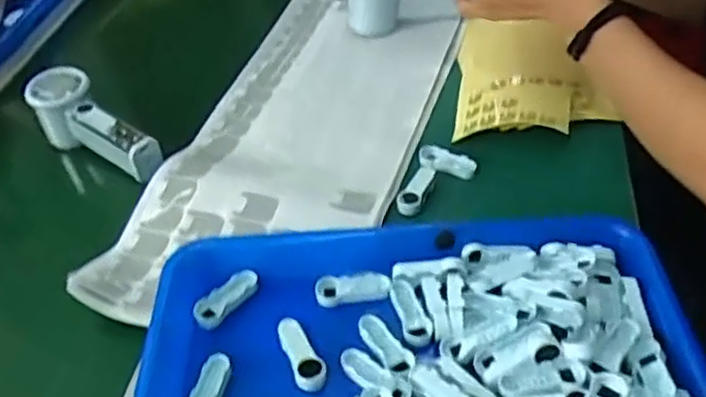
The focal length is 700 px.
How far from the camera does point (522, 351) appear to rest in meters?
0.418

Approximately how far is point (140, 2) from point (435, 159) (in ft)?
2.315

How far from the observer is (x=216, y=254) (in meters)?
0.491

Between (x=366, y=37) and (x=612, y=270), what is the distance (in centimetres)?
38.0

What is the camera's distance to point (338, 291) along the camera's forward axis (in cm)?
48.1

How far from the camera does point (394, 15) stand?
0.730 meters

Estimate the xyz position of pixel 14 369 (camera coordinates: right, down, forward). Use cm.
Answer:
(-36.8, 18.7, 76.1)

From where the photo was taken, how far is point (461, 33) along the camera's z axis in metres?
0.702

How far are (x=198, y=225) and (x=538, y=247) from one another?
261 mm

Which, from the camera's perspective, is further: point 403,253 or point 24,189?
point 24,189

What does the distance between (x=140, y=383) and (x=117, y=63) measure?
2.697 ft

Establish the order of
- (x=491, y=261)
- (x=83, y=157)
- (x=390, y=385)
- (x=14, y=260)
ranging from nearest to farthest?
(x=390, y=385), (x=491, y=261), (x=83, y=157), (x=14, y=260)

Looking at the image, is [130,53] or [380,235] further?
[130,53]

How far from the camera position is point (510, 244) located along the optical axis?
489mm

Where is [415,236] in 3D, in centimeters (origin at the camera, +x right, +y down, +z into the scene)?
(4.4, 2.7, 49.0)

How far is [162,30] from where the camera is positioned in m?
1.149

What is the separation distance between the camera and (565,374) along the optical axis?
0.411 m

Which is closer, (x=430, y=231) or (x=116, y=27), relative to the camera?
(x=430, y=231)

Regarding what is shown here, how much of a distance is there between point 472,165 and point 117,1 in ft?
2.395

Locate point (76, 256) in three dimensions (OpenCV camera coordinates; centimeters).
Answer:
(-33.6, 7.0, 84.9)

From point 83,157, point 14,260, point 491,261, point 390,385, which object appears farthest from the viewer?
point 14,260

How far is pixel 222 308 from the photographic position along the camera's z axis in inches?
18.65

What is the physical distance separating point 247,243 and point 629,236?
26.4 cm
